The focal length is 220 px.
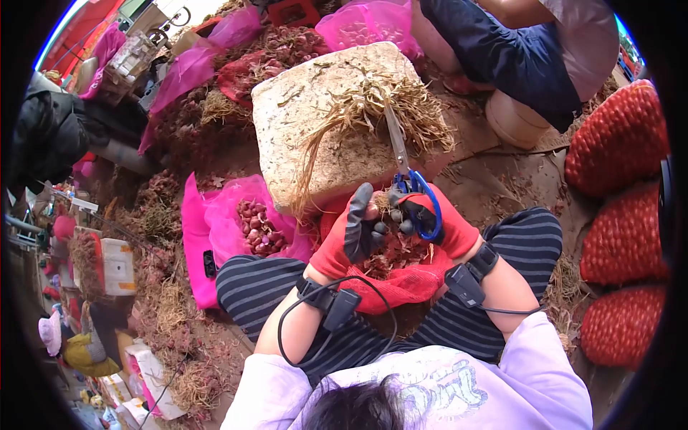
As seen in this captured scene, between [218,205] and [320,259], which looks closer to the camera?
[320,259]

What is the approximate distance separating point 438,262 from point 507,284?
21.0 centimetres

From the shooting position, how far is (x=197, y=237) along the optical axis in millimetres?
784

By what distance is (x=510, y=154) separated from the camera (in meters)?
0.724

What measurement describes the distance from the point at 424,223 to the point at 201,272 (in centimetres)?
88.9

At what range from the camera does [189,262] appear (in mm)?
777

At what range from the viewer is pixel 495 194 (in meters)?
0.700

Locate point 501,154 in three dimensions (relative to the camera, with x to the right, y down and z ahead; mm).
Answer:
(673, -236, 725)

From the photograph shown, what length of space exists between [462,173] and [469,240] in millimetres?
564

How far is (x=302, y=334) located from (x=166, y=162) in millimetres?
1397

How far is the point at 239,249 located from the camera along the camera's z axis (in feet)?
2.122

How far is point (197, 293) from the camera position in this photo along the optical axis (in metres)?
0.758

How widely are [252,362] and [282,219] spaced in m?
0.427

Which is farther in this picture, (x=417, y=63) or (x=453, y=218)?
(x=417, y=63)

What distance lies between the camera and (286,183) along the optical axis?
1.604 feet

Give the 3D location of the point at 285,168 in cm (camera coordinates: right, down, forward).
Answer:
(-13.1, -9.9, 49.5)

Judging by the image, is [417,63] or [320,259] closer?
[320,259]

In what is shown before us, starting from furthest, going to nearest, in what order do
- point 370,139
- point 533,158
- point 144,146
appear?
point 144,146 → point 533,158 → point 370,139

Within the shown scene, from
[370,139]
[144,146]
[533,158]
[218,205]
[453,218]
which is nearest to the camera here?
[453,218]

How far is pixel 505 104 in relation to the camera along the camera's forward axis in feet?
2.098

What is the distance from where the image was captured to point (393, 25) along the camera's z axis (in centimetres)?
68.4

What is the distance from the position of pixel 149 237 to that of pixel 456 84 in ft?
5.699

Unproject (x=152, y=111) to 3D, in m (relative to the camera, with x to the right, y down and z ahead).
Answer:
(-1.086, -0.567, 0.807)
